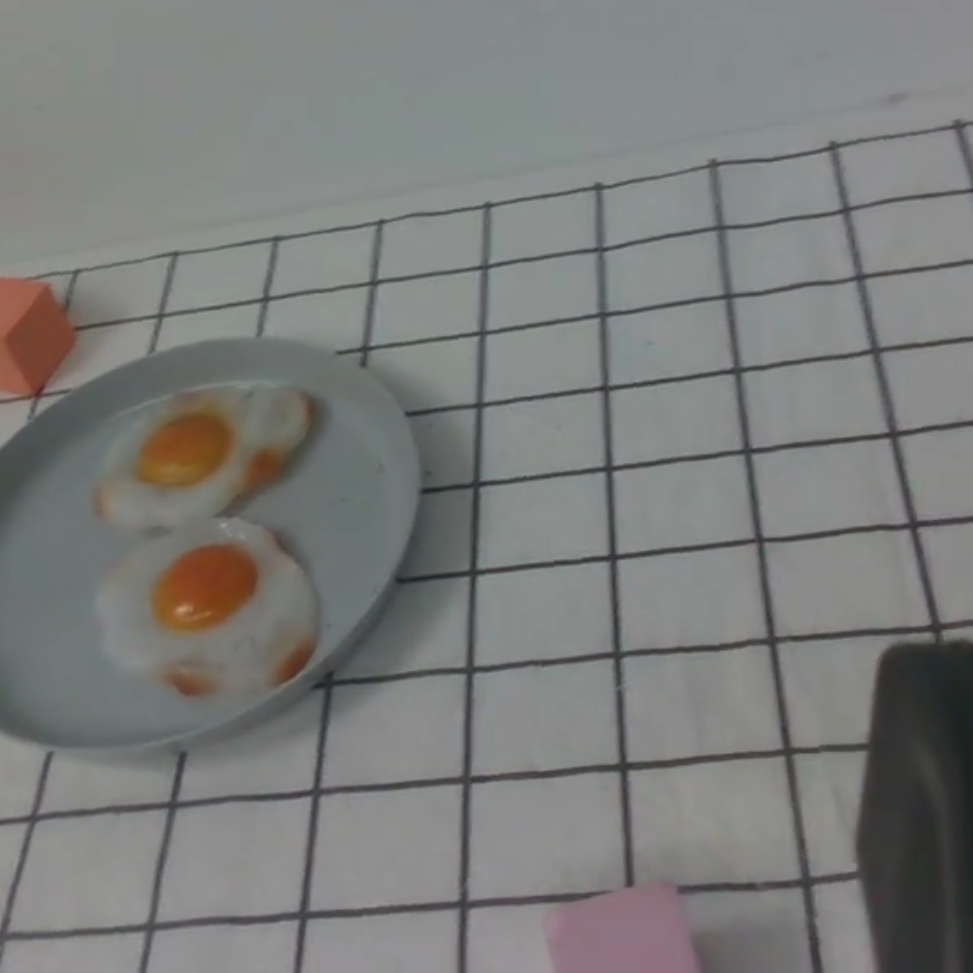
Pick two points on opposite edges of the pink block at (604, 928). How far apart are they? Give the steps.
Actual span ≈ 3.5 cm
Opposite edges: (546, 928), (687, 928)
Span in the image = 687 - 546 = 141 px
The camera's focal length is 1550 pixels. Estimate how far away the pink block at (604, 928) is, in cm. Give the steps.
Depth = focal length · actual span / span in the image = 1550 · 3.5 / 141 = 38.5 cm
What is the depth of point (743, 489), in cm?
52.6
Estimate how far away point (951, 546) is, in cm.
48.9
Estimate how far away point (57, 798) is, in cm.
51.3
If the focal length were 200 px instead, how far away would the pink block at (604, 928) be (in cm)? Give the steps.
Depth = focal length · actual span / span in the image = 200 · 3.5 / 141 = 5.0 cm
